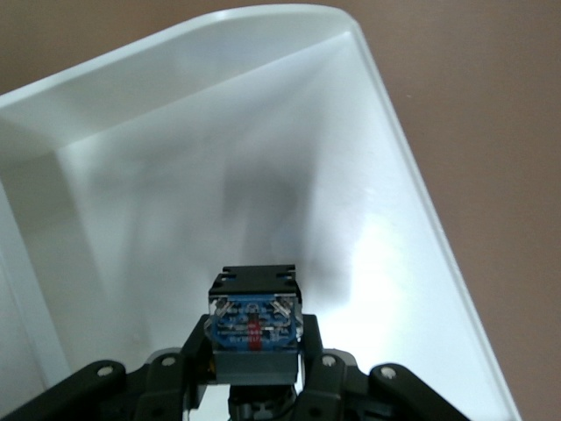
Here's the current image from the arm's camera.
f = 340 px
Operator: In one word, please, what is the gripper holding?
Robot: Nothing
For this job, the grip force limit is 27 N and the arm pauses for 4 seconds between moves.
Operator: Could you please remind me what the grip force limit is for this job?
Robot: 27 N
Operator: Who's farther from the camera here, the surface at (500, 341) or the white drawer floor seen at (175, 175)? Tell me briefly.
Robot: The surface at (500, 341).
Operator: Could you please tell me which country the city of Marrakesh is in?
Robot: Morocco
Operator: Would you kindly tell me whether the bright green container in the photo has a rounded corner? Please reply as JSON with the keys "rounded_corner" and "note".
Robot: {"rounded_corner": true, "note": "The container is white, not bright green."}
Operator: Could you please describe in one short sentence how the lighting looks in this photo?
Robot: The lighting is uneven, with a bright glare towards the right and soft shadows in the middle.
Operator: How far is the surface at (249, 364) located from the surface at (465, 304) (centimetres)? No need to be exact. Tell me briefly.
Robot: Best guess: 17 centimeters.
